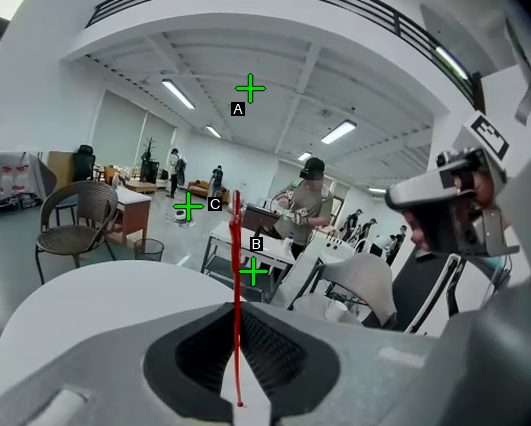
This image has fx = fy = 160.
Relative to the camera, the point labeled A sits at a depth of 2.51 m.
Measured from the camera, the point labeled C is 4.34 m away.
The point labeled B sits 1.55 m from the camera.
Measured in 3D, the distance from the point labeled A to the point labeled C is 3.44 m.
